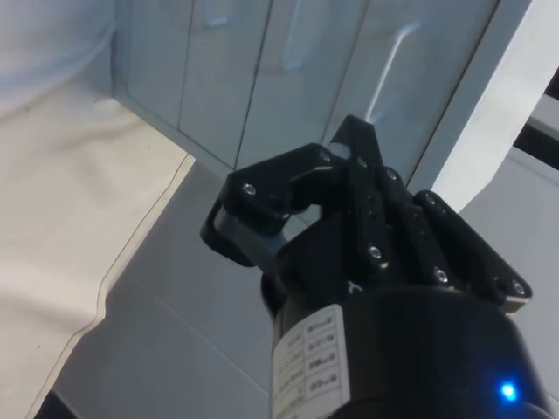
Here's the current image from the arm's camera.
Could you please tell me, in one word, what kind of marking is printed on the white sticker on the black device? Text
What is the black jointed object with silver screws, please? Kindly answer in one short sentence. It is a robot gripper.
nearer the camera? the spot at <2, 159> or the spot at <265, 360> The spot at <2, 159> is closer to the camera.
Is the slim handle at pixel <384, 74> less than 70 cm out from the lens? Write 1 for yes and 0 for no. 1
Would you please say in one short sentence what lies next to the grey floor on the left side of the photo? A cream-coloured sheet of material lies next to the grey floor.
